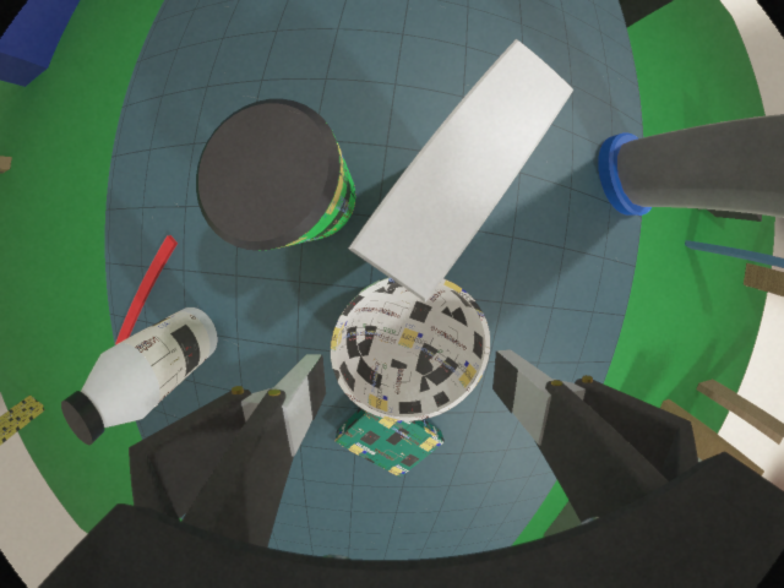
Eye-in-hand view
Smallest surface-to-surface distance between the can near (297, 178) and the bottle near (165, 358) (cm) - 11 centimeters
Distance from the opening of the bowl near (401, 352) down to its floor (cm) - 5 centimeters
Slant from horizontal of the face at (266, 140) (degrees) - 0 degrees
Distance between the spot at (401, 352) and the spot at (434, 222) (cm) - 19 centimeters
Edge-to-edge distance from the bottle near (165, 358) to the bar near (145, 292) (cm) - 4 centimeters
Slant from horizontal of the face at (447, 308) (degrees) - 54 degrees
